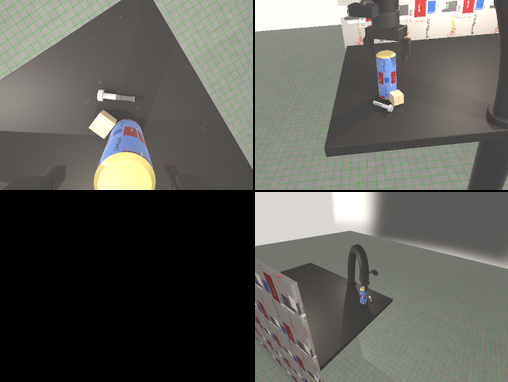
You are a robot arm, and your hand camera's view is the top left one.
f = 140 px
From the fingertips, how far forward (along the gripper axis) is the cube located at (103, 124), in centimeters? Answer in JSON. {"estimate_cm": 9.3}
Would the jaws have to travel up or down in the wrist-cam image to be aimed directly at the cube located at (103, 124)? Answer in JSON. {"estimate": "up"}
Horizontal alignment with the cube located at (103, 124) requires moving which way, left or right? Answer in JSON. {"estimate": "left"}
